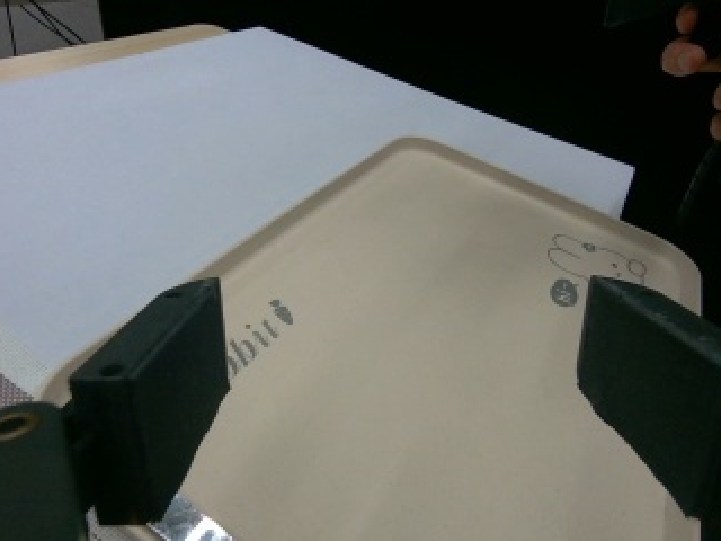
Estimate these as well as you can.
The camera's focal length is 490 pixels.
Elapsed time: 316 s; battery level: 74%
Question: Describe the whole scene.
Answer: A beige tray with rounded corners, a rabbit drawing and some grey lettering lies beneath a pair of dark gripper jaws. Behind it is a plain white surface, with a pale wood-coloured edge at the upper left and a dark background. Part of a person's hand is visible at the upper right.

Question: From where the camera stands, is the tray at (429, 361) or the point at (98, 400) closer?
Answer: point at (98, 400)

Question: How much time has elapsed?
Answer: The elapsed time is 316 s.

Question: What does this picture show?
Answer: Two dark gripper jaws are open above an empty beige tray with a cartoon rabbit printed on it, next to a plain white surface.

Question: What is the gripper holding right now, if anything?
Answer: Nothing, it's empty

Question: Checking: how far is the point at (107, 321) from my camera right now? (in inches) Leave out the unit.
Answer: 10.1

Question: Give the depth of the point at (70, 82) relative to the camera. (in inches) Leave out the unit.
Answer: 18.0

